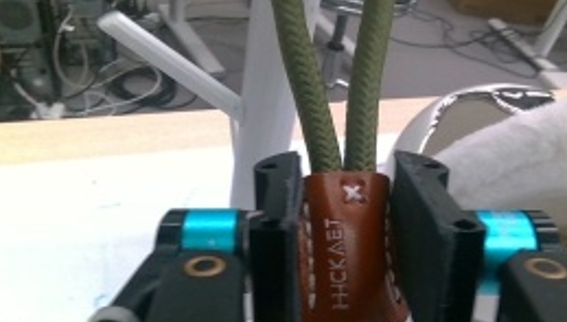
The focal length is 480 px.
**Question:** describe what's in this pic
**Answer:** A black gripper with shiny blue parts holds a stitched brown leather piece attached to a green braided cord, above a white surface with a wooden edge, with cables on the floor behind.

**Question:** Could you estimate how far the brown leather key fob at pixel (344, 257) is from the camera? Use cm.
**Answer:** ~9.6 centimeters

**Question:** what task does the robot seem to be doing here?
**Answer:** gripping a leather-ended cord

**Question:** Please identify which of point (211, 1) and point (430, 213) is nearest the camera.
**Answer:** point (430, 213)

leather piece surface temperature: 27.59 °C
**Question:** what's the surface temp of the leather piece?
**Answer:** The leather piece's surface temperature is 27.59 °C.

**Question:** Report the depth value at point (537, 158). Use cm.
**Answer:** ~18.5 centimeters

